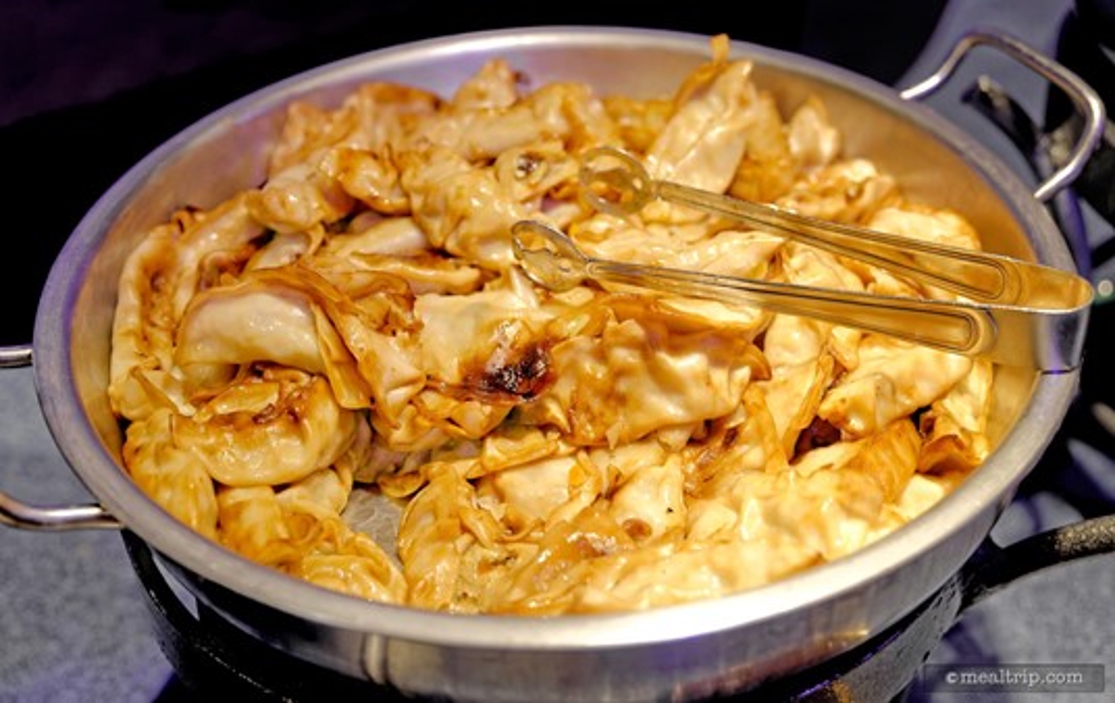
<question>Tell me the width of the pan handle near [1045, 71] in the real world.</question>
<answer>roughly 0.074 metres</answer>
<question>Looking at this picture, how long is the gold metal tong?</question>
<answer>roughly 0.213 metres</answer>
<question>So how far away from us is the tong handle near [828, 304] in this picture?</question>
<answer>roughly 0.621 metres</answer>
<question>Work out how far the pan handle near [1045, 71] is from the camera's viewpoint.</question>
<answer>roughly 0.731 metres</answer>
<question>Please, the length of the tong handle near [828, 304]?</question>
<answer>roughly 0.209 metres</answer>
